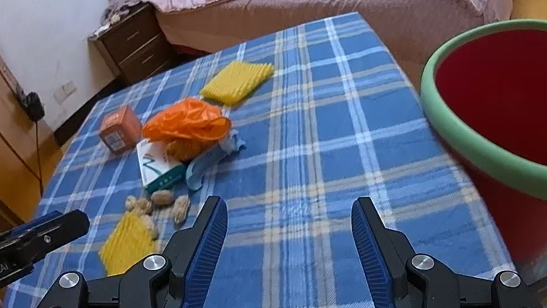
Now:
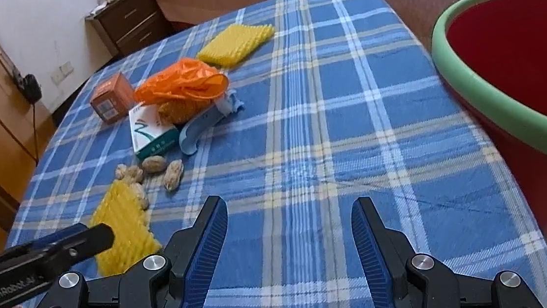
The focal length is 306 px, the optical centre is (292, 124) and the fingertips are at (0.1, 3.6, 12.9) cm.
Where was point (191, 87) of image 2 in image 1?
[196, 127]
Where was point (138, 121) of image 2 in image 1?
[146, 156]
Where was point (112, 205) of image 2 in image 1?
[124, 235]
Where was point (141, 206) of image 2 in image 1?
[151, 236]
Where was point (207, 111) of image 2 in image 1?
[211, 150]
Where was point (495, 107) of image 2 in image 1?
[475, 152]
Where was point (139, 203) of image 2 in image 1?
[150, 233]
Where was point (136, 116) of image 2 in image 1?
[143, 150]
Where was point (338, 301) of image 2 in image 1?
out of view
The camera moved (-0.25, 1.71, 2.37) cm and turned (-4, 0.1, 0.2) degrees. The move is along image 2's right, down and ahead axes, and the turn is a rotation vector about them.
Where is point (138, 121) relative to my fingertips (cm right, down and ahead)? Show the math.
Match in image 1: (146, 156)
Lens distortion: too large to triangulate
Depth ~ 29.9 cm
Right of the camera ~ -16.5 cm
Down from the camera ~ -0.3 cm
From the fingertips = (right, down, depth) - fingertips = (-16.5, -0.3, 29.9) - (0.1, 3.6, 12.9) = (-16.6, -3.9, 17.0) cm
Is that point where the fingertips would close? no
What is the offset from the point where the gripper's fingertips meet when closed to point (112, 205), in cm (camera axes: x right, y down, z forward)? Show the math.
Match in image 1: (124, 235)
Lens distortion: large, but it has little effect on this depth
Corrected for the turn = (124, 235) rotated by (4, -0.1, -0.2) degrees = (127, 212)
Shift in x = 127 - 112 = 15 px
Pixels from centre = 127 - 292 = -165 px
Depth = (focal length * move right - pixels from centre * move ahead) / shift = (306 * (-0.25) - (-165) * 2.37) / 15 = (-76.5 - (-391.05)) / 15 = 314.55 / 15 = 21.0 cm
Right of the camera ~ -14.5 cm
Down from the camera ~ 6.5 cm
From the fingertips = (right, down, depth) - fingertips = (-14.5, 6.5, 21.0) - (0.1, 3.6, 12.9) = (-14.6, 2.9, 8.1) cm
Is that point where the fingertips would close? no
